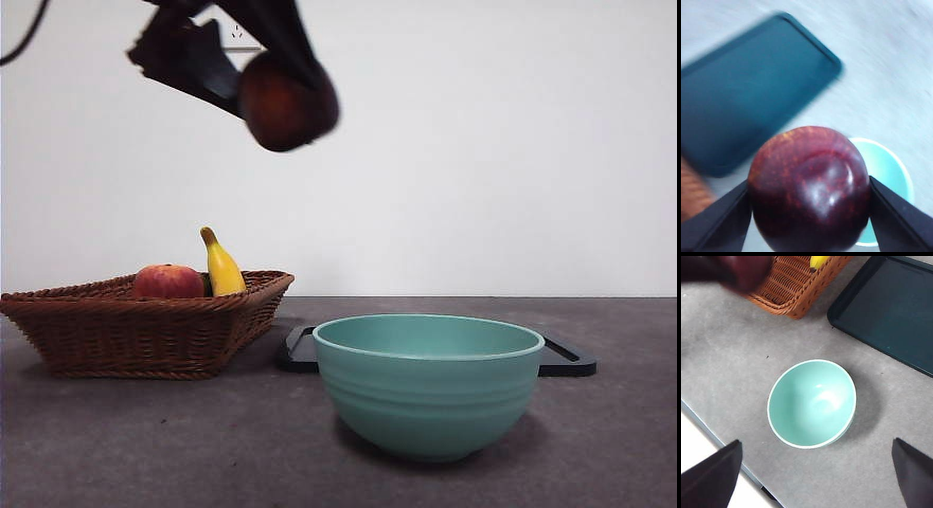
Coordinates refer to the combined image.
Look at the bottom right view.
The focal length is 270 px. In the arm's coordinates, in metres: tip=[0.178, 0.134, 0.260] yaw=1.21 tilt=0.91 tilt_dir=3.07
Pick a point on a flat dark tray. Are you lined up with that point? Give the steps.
Flat dark tray: at (923, 317)
Spot straight below the gripper: (884, 498)
Error right in the picture: about 0.083 m
Error up in the picture: about 0.241 m
Picture right, in the arm's axes = (cos(yaw), sin(yaw)) = (cos(1.21), sin(1.21)) = (0.353, 0.936)
Picture up, in the arm's axes = (-sin(yaw), cos(yaw)) = (-0.936, 0.353)
Move = error right * picture right + error up * picture up = 0.083 * (0.353, 0.936) + 0.241 * (-0.936, 0.353) = (-0.196, 0.163) m
Goal = tip + move = (0.178, 0.134) + (-0.196, 0.163) = (-0.018, 0.297) m
Distance to move = sqrt((-0.196)^2 + 0.163^2) = 0.255 m
Lined up (within 0.02 m)? 0.255 >= 0.02, so no
